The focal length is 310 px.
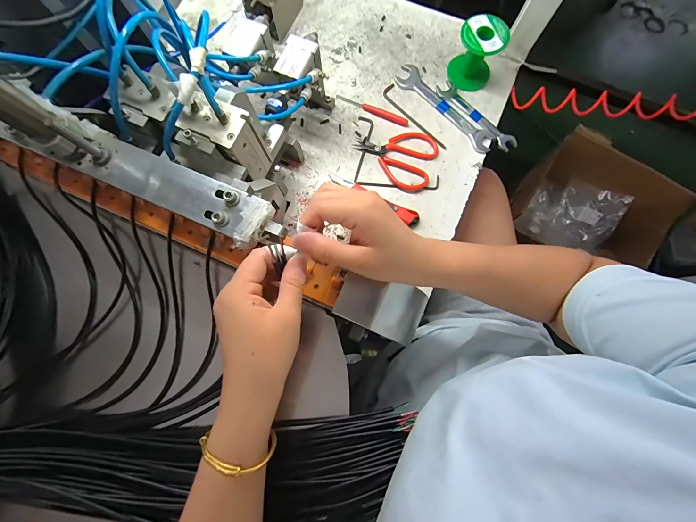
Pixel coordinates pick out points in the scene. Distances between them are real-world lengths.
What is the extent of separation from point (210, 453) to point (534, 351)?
35.5cm

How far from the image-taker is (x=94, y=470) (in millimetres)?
274

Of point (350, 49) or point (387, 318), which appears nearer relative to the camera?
point (387, 318)

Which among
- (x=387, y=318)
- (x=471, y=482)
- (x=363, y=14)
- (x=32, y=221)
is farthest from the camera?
(x=363, y=14)

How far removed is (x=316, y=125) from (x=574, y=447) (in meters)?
0.50

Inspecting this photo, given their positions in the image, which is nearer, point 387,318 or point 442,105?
point 387,318

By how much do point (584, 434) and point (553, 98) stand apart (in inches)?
50.19

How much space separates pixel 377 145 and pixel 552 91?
0.98 metres

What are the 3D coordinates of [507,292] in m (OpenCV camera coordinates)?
(0.158, 0.031, 0.304)

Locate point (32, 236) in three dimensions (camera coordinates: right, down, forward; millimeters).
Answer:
(-361, -28, 348)

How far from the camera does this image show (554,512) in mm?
164

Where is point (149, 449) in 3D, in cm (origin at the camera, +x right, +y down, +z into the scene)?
(-19.1, 18.0, 29.2)

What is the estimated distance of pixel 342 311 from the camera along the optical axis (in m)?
0.30

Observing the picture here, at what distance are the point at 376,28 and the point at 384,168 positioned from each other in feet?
0.86

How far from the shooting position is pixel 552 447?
182 mm

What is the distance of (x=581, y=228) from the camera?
0.98 m

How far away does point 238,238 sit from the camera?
9.80 inches

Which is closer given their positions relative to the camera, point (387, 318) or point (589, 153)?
point (387, 318)

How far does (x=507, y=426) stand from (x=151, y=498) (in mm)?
312

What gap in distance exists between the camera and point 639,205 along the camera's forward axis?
37.33 inches

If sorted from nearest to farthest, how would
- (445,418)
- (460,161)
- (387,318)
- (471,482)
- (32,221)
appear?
(471,482)
(445,418)
(387,318)
(32,221)
(460,161)

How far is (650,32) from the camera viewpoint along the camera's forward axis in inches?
56.14

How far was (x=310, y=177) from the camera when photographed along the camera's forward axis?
48.3cm
